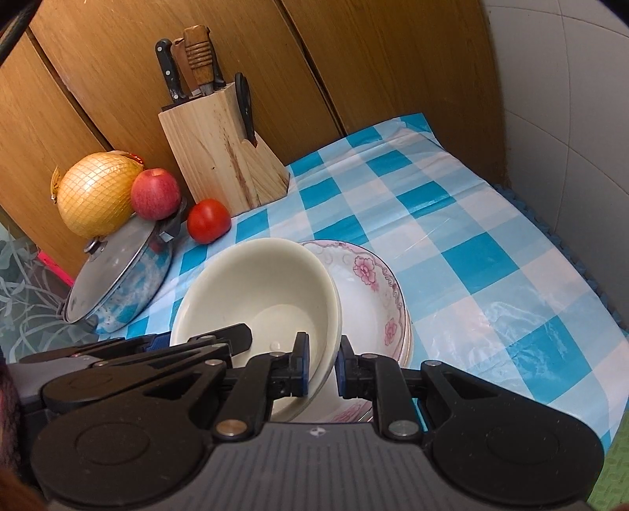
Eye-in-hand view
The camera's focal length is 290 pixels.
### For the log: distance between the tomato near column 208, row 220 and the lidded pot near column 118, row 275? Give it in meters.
0.155 m.

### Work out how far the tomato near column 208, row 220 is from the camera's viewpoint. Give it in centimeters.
40.6 cm.

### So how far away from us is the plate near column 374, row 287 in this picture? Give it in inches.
8.6 in.

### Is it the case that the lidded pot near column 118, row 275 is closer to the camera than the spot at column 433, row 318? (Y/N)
N.

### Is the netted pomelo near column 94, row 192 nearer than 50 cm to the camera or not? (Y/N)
Y.

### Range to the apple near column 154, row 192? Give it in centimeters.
35.9 cm.

